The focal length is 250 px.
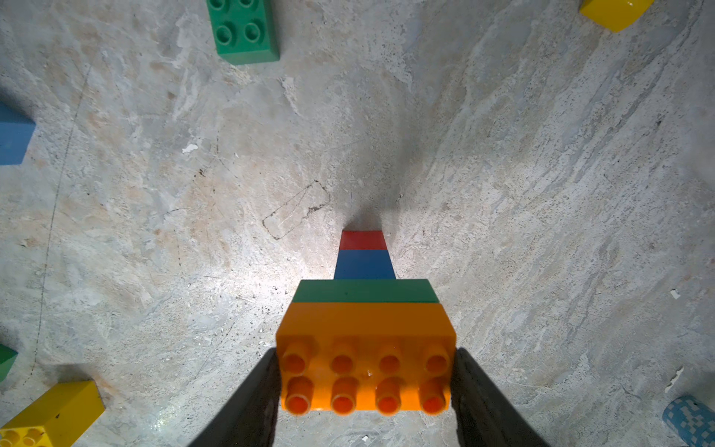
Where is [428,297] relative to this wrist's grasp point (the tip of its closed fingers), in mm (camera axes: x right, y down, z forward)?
(27, -20, 11)

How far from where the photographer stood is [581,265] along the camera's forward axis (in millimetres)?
216

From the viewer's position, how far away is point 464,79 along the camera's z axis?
17.5 centimetres

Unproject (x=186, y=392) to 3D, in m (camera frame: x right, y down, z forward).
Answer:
(-0.161, 0.145, 0.228)

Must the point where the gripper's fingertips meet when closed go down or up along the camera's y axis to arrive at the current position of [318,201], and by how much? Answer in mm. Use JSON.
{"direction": "up", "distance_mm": 64}

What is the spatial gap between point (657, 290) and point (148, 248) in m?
0.433

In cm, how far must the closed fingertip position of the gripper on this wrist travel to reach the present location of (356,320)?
1.7

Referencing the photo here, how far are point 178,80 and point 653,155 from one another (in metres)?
0.352

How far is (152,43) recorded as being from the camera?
16.1cm

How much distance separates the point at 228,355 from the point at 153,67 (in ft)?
0.697

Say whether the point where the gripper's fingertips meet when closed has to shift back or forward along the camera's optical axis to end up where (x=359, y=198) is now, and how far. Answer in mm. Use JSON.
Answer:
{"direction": "forward", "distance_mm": 97}

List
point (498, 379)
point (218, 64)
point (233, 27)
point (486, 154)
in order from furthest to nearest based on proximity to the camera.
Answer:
point (498, 379), point (486, 154), point (218, 64), point (233, 27)

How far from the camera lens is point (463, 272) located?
0.696 ft

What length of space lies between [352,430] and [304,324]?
0.735 feet

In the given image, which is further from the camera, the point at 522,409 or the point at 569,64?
the point at 522,409

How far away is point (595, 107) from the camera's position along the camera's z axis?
0.184 metres

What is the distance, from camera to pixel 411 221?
0.199m

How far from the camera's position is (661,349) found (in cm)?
24.3

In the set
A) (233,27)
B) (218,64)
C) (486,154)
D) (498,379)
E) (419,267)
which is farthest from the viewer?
(498,379)

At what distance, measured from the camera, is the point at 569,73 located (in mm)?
178

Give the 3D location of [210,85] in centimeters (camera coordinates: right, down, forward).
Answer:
(-10.3, -8.4, 16.8)

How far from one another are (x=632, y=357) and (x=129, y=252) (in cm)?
45.6

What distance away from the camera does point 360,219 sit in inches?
7.73

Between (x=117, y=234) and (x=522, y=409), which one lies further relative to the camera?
(x=522, y=409)

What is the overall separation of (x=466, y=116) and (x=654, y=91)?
14.0 cm

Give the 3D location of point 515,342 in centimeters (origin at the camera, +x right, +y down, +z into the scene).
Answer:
(14.0, 10.5, 23.2)

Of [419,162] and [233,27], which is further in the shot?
[419,162]
